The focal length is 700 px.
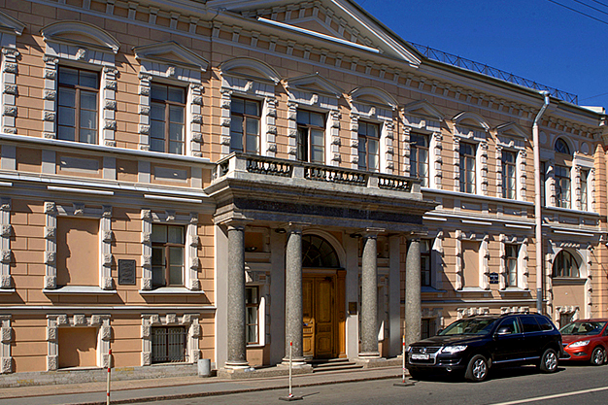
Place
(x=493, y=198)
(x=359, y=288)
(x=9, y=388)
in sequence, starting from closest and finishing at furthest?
1. (x=9, y=388)
2. (x=359, y=288)
3. (x=493, y=198)

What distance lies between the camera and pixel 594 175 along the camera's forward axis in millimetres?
34411

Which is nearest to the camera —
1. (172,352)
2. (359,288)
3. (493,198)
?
(172,352)

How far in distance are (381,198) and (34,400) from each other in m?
11.8

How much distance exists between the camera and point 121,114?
63.8 feet

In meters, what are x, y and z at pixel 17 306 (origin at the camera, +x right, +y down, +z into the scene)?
(-7.16, 2.60, 17.28)

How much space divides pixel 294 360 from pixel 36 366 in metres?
7.07

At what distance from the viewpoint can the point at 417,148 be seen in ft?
88.0

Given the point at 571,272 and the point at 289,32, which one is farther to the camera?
the point at 571,272

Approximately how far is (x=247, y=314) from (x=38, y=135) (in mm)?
8025

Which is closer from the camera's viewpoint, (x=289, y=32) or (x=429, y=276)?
(x=289, y=32)

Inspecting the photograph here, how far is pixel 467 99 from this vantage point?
93.6 feet

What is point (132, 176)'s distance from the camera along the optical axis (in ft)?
63.7

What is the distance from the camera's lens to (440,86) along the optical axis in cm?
2745

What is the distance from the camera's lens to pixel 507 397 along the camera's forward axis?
14715 millimetres

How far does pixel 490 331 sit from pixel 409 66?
1111 centimetres

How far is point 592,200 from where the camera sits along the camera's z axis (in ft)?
113

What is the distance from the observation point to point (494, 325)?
62.3 feet

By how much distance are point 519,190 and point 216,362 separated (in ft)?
53.7

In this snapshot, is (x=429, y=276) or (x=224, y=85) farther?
(x=429, y=276)

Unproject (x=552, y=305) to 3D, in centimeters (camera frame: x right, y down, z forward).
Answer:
(1098, 455, 3135)

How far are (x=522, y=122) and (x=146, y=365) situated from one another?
65.2 ft

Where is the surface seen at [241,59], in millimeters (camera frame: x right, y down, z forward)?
(-1957, -4460, 21623)
